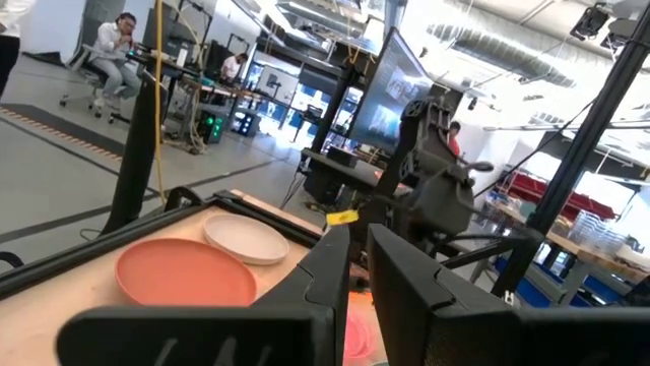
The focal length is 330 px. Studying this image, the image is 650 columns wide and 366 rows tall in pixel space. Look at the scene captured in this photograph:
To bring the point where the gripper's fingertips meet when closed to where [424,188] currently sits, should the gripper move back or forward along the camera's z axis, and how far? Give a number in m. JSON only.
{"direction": "forward", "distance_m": 0.258}

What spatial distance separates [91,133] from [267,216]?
3.598m

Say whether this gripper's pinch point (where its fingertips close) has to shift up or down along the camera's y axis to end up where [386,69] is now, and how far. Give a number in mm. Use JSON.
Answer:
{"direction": "up", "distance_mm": 503}

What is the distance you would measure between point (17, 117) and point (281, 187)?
2775mm

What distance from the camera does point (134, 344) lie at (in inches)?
1.37

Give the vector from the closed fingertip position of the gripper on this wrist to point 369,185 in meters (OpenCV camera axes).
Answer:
(0.152, -0.022, 1.183)

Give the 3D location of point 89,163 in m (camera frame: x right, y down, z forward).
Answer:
(-2.075, -0.200, 2.842)

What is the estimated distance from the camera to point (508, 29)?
3600mm

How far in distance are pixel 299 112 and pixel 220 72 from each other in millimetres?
1337

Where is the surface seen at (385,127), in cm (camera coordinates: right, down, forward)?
(27.1, -27.5, 155.0)

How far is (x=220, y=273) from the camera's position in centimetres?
55.4

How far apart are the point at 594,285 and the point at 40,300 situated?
10.206ft

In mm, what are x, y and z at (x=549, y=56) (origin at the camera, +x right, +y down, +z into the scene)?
(2426, -1415, 3553)

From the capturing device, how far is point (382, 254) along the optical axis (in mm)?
84

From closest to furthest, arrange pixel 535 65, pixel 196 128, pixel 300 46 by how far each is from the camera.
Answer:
pixel 535 65
pixel 196 128
pixel 300 46

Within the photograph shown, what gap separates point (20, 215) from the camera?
1871 mm

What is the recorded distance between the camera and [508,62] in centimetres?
375.4

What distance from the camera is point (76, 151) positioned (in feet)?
9.708

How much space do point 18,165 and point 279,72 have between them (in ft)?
12.564

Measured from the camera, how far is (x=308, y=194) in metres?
4.277

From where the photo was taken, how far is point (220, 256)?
58.3 centimetres

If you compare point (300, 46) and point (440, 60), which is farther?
point (300, 46)

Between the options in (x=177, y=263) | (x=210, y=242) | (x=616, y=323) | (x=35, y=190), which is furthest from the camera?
(x=35, y=190)

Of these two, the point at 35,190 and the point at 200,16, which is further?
the point at 200,16

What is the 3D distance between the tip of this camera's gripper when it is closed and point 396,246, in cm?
2.5

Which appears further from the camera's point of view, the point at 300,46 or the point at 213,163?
the point at 300,46

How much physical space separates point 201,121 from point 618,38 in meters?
4.758
